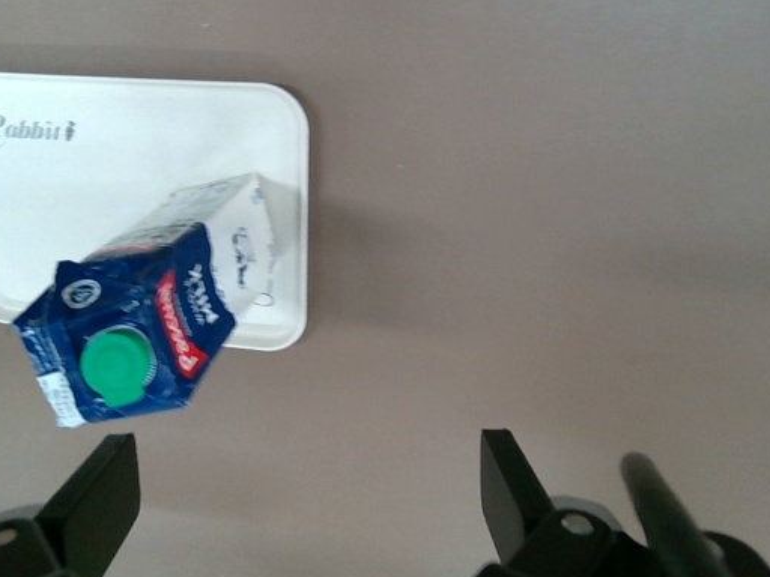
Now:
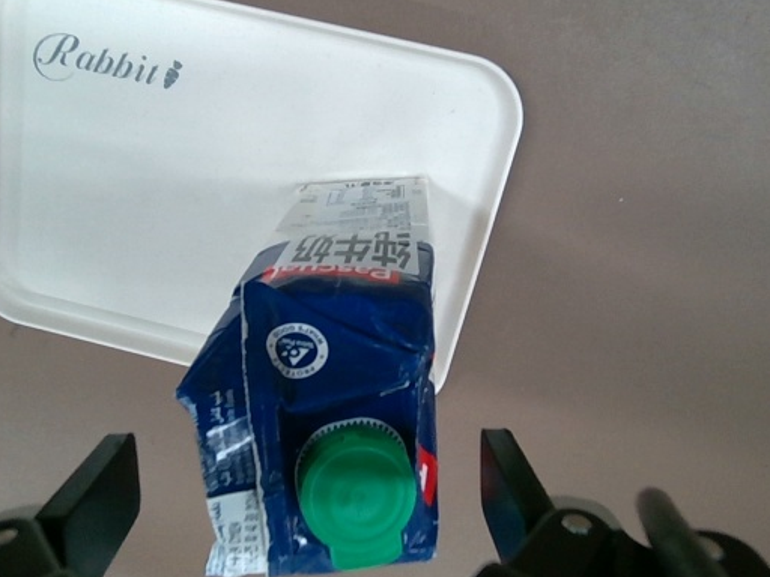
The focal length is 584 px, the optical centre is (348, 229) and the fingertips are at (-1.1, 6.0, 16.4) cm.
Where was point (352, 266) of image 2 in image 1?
[132, 243]
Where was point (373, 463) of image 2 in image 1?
[119, 347]
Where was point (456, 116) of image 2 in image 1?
[266, 126]
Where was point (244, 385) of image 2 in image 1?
[45, 315]
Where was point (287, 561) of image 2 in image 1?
[88, 409]
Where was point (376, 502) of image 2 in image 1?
[124, 368]
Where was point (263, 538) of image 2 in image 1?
[71, 395]
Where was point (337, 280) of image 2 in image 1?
[116, 253]
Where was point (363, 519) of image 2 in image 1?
[117, 378]
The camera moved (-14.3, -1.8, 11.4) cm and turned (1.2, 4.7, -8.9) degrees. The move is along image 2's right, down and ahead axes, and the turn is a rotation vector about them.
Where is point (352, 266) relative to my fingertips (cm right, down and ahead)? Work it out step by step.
In image 1: (132, 243)
Lens distortion: small
Corrected for the turn = (132, 243) rotated by (-1.2, -4.7, 8.9) degrees = (75, 217)
Shift in x = 75 - 352 = -277 px
Pixels from centre = 75 - 348 = -273 px
Depth = (focal length * move right - pixels from centre * move ahead) / shift = (584 * (-14.3) - (-273) * 11.4) / (-277) = (-8351.2 - (-3112.2)) / (-277) = -5239 / (-277) = 18.9 cm
Right of the camera = (x - centre x) * depth / focal length = (352 - 348) * 18.9 / 584 = 0.1 cm
Down from the camera = (y - centre y) * depth / focal length = (266 - 229) * 18.9 / 584 = 1.2 cm
Offset = (right, down, depth) - fingertips = (0.1, 1.2, 18.9) - (-1.1, 6.0, 16.4) = (1.2, -4.8, 2.5) cm
Is that point where the fingertips would close? no
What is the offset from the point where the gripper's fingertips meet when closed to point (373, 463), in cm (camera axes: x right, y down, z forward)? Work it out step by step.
In image 1: (119, 347)
Lens distortion: small
Corrected for the turn = (119, 347) rotated by (-1.2, -4.7, 8.9) degrees = (43, 322)
Shift in x = 43 - 373 = -330 px
Pixels from centre = 43 - 348 = -305 px
Depth = (focal length * move right - pixels from centre * move ahead) / shift = (584 * (-14.3) - (-305) * 11.4) / (-330) = (-8351.2 - (-3477)) / (-330) = -4874.2 / (-330) = 14.8 cm
Right of the camera = (x - centre x) * depth / focal length = (373 - 348) * 14.8 / 584 = 0.6 cm
Down from the camera = (y - centre y) * depth / focal length = (463 - 229) * 14.8 / 584 = 5.9 cm
Offset = (right, down, depth) - fingertips = (0.6, 5.9, 14.8) - (-1.1, 6.0, 16.4) = (1.7, -0.1, -1.6) cm
Is that point where the fingertips would close? yes
